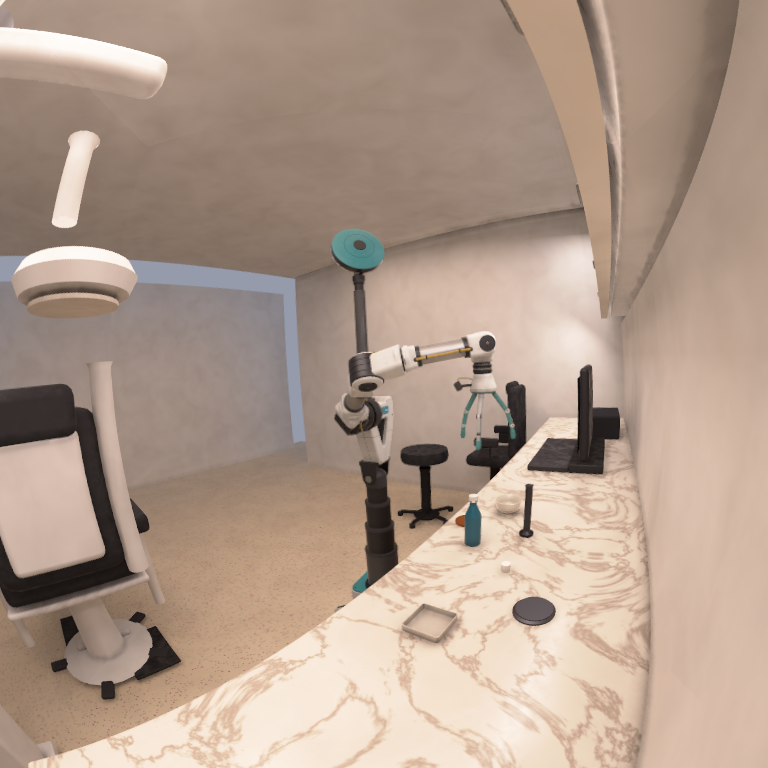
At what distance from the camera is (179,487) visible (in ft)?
13.892

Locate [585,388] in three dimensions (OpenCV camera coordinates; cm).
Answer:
(100.7, 2.3, 155.5)

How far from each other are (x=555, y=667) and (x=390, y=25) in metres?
2.155

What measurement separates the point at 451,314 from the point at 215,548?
11.046ft

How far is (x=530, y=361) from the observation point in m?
3.303

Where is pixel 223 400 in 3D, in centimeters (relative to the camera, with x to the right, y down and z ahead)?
(-266.6, 27.4, 540.7)

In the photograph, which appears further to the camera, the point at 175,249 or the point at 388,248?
the point at 388,248

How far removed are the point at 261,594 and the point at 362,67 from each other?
125.71 inches

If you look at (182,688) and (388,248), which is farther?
(388,248)

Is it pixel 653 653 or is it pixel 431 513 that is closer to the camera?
pixel 653 653

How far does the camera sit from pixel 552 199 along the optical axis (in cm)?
269.3

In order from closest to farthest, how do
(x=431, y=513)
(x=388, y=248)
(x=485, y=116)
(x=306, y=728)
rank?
(x=306, y=728)
(x=485, y=116)
(x=431, y=513)
(x=388, y=248)

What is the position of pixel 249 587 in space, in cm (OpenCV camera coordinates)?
(-97.1, 146.9, 210.8)

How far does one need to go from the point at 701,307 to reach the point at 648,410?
899 millimetres

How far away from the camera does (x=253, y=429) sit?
588.1 cm

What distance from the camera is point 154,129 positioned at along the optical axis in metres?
1.320

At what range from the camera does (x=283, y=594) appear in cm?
205.4

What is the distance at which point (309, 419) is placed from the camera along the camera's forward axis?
527.8 centimetres

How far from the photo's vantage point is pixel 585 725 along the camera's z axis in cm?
31.6

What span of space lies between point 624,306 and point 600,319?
0.837m

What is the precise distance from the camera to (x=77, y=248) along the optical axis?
2.294 feet

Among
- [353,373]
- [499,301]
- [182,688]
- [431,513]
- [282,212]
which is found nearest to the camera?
[353,373]

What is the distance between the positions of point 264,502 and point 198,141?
11.989ft
